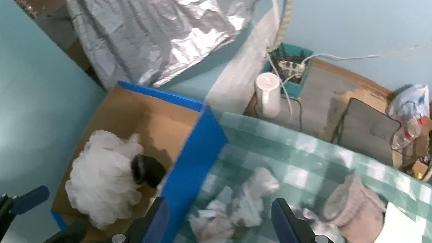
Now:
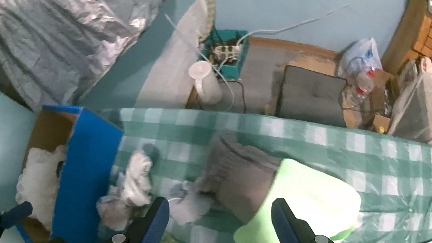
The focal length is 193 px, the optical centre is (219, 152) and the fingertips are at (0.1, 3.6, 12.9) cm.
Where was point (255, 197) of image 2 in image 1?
[372, 233]
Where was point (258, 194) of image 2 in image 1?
[374, 231]
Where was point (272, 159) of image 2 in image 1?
[379, 200]
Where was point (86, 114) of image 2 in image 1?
[206, 113]
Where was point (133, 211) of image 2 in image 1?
[236, 231]
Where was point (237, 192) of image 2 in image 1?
[361, 228]
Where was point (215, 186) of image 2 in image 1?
[346, 222]
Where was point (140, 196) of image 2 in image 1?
[254, 218]
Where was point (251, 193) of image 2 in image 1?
[371, 229]
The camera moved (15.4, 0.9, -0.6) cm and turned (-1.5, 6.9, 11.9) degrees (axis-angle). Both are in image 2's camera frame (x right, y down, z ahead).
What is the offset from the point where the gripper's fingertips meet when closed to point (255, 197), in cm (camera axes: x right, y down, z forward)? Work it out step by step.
Match in image 1: (372, 233)
Lens distortion: too large to triangulate
Depth ≈ 20.3 cm
Right of the camera ≈ 3.9 cm
Down from the camera ≈ 4.9 cm
Offset = (right, down, depth) - fingertips = (3.9, 4.9, 20.3) - (0.1, 3.6, 12.9) = (3.8, 1.3, 7.4) cm
Between the fingers? no
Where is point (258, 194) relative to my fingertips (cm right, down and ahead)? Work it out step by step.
Match in image 1: (374, 231)
Lens distortion: too large to triangulate
Depth ≈ 20.3 cm
Right of the camera ≈ 4.2 cm
Down from the camera ≈ 4.6 cm
Offset = (right, down, depth) - fingertips = (4.2, 4.6, 20.3) - (0.1, 3.6, 12.9) = (4.1, 1.0, 7.4) cm
Between the fingers? no
